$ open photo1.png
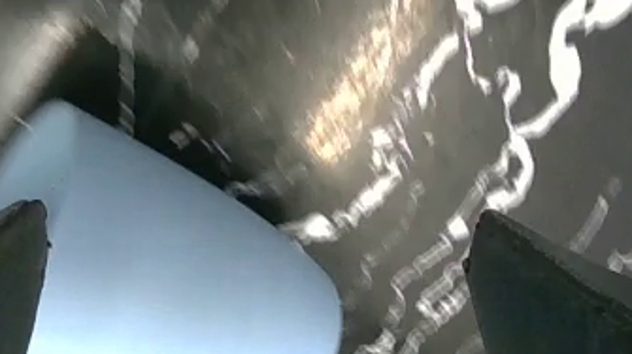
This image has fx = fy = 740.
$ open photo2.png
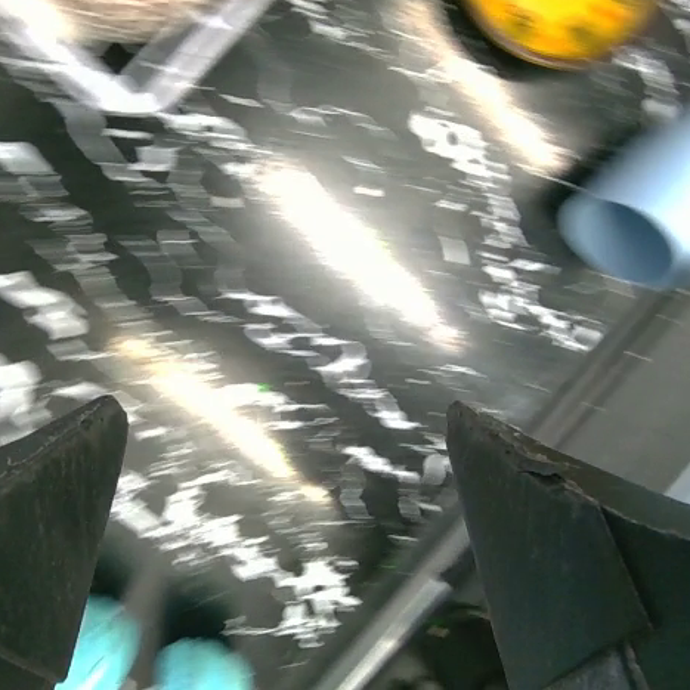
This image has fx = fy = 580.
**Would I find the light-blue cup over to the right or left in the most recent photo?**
right

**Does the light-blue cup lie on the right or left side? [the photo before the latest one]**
left

